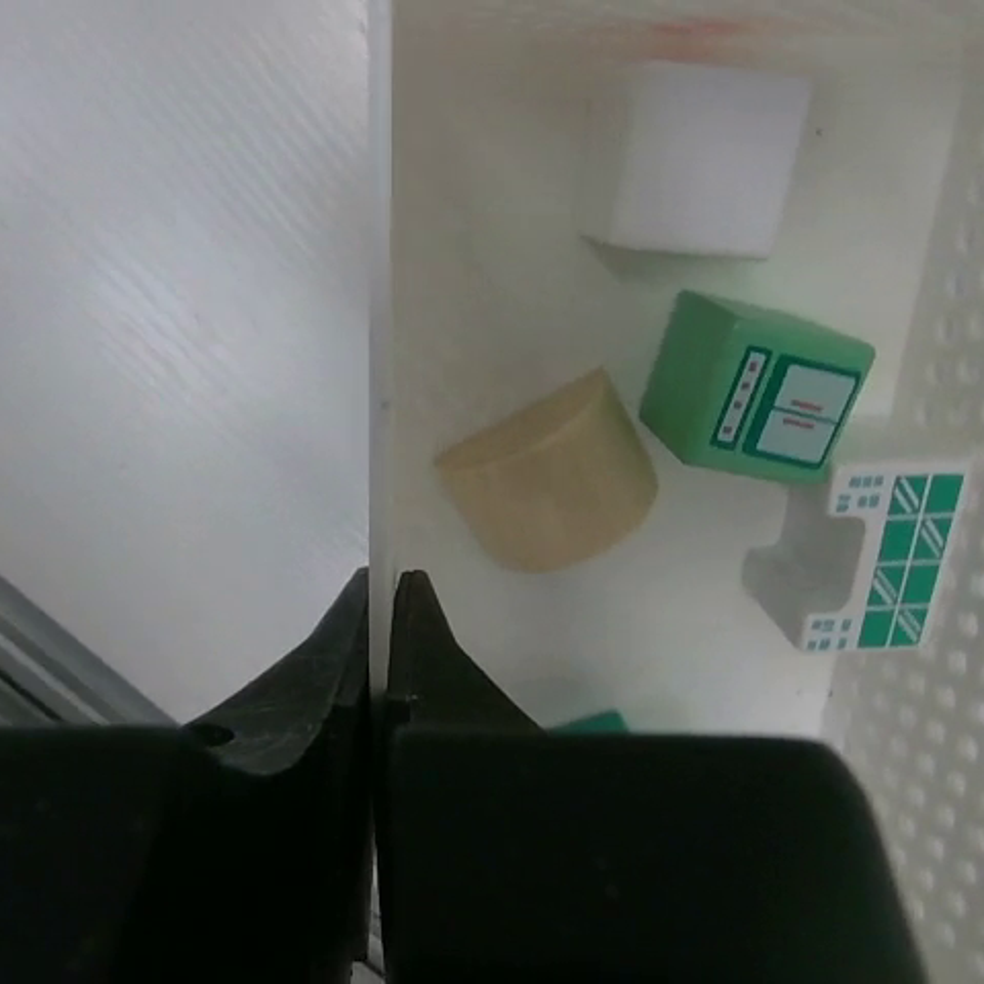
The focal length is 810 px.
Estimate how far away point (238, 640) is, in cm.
22.3
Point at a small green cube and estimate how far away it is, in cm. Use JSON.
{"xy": [755, 388], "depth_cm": 15.8}
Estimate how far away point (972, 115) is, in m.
0.164
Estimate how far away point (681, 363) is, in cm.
17.0
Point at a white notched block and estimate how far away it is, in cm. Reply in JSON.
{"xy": [689, 142], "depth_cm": 15.3}
